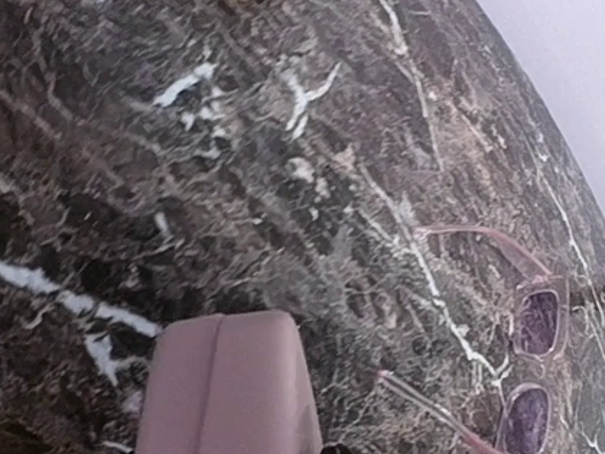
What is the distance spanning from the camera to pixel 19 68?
15.9 centimetres

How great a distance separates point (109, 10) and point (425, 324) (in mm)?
235

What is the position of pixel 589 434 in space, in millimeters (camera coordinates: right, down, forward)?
(321, 223, 452)

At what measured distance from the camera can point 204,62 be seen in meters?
0.22

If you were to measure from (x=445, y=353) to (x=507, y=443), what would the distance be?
0.363 feet

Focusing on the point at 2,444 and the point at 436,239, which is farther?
the point at 436,239

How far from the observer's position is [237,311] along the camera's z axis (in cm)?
20.0

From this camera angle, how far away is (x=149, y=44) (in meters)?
0.20

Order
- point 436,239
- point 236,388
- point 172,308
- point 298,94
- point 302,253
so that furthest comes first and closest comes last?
1. point 436,239
2. point 298,94
3. point 302,253
4. point 172,308
5. point 236,388

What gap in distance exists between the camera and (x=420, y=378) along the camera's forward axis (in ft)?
0.88

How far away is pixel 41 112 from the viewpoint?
0.530 feet

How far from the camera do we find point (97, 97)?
178 mm

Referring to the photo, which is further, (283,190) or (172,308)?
(283,190)

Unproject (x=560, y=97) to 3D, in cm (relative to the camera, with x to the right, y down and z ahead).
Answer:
(33.1, -15.9, 55.9)

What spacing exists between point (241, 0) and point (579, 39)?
17.53 inches

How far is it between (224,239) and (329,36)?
0.505ft

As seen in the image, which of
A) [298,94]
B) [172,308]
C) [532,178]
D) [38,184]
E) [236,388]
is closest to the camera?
[236,388]

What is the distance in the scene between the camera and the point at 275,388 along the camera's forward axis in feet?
0.26

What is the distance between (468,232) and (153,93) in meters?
0.24

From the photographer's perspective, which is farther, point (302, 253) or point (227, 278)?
point (302, 253)

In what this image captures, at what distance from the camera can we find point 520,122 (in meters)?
0.47

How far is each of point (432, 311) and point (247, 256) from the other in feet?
0.44

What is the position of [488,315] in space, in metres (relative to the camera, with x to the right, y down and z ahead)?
(0.134, 0.062, 0.334)
